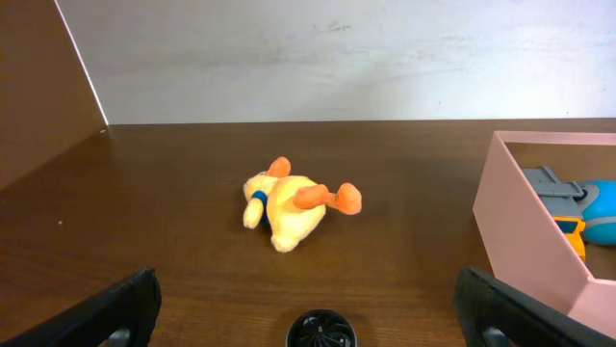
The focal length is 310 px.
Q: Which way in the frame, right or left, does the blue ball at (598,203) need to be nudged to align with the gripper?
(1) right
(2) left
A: 2
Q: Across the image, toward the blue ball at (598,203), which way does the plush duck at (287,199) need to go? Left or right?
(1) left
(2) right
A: 2
